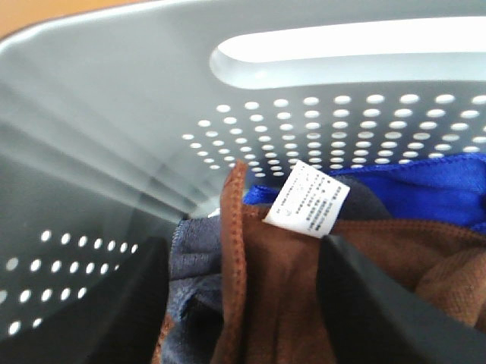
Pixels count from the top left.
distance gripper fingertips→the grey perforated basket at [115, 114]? 6.6cm
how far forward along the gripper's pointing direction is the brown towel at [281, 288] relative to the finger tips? 1.5cm
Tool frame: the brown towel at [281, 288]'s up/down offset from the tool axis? Down 2.2cm
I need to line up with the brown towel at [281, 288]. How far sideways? Right 1.5cm
